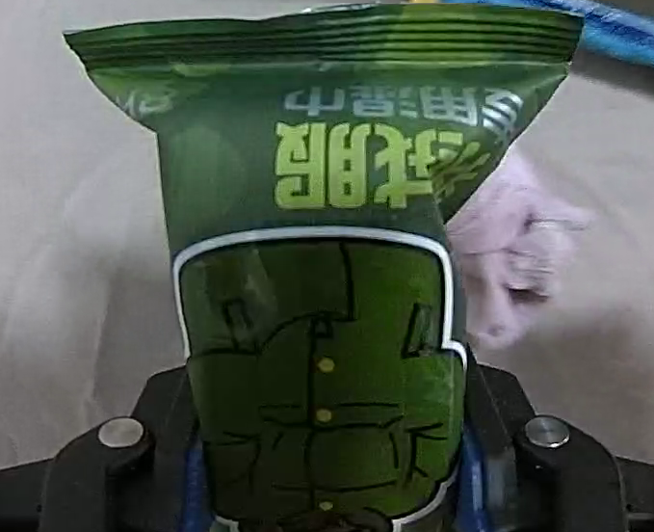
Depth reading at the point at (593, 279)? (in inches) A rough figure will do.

9 inches

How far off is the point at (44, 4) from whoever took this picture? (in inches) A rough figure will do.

8 inches

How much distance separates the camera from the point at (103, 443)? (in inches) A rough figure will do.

3 inches

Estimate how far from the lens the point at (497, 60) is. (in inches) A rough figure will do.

3 inches

